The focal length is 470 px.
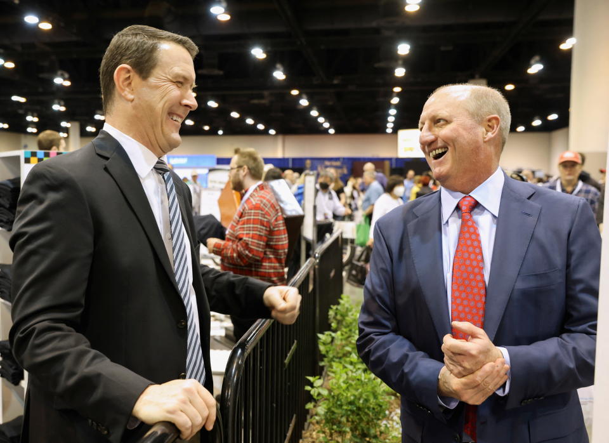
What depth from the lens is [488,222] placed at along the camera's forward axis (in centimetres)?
163

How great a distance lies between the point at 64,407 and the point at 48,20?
9232 millimetres

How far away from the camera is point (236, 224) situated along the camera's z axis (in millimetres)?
3748

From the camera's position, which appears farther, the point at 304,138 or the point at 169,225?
the point at 304,138

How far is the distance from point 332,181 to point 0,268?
8.21 metres

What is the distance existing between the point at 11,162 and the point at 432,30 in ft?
31.2

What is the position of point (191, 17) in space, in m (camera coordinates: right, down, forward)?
(-2.27, -4.09, 9.47)

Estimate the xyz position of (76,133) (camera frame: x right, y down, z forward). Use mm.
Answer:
(-11758, -4530, 24328)

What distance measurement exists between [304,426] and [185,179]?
527 centimetres

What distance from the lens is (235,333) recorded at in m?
3.87

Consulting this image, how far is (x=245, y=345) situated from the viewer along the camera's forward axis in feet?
5.59

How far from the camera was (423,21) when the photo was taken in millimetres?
8852

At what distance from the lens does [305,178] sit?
519cm

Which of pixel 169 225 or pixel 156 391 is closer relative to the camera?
pixel 156 391

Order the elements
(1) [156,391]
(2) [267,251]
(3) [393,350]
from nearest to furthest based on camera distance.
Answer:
1. (1) [156,391]
2. (3) [393,350]
3. (2) [267,251]

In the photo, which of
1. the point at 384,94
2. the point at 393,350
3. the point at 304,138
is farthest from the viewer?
the point at 304,138

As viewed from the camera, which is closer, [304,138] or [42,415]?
[42,415]

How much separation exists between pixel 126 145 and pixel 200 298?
55 cm

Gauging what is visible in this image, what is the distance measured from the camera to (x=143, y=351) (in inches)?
50.3

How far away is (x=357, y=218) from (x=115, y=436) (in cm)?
1022

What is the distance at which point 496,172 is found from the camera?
5.49 ft

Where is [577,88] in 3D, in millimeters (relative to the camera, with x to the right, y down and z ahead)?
(2889, -1406, 4992)

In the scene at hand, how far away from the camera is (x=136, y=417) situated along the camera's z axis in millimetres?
1021
